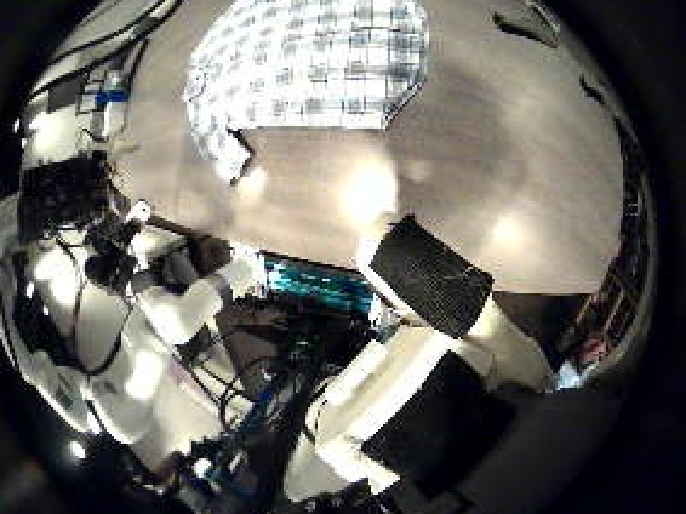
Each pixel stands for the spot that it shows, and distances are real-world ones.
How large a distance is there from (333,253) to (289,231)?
0.320ft

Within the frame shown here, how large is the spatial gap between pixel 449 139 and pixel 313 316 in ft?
1.650

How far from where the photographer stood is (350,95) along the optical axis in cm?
22.0

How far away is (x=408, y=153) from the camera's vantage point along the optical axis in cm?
24.5

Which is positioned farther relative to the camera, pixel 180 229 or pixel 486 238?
pixel 180 229

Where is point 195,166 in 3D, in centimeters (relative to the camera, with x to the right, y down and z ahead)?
(-37.1, -23.4, 34.0)

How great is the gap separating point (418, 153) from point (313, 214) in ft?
0.654

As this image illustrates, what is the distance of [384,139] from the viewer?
245mm

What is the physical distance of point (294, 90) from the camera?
220mm

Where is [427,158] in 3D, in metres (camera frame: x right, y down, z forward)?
(0.129, -0.144, 0.240)

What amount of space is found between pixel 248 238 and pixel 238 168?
15.9cm

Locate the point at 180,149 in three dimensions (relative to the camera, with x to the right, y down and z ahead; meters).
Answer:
(-0.438, -0.300, 0.329)

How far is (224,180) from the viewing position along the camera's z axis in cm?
32.8

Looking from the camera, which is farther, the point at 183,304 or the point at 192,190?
the point at 192,190

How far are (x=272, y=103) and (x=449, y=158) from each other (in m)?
0.298

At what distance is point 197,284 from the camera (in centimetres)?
35.0

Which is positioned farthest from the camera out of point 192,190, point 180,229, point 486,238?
point 180,229

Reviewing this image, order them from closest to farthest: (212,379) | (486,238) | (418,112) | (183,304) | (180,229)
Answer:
(418,112)
(486,238)
(183,304)
(180,229)
(212,379)

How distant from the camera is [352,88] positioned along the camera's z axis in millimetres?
214

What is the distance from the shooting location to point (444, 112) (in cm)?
20.4

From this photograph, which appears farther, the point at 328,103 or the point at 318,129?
the point at 318,129

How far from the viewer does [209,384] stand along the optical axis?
2.845m

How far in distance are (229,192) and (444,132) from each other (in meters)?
0.431
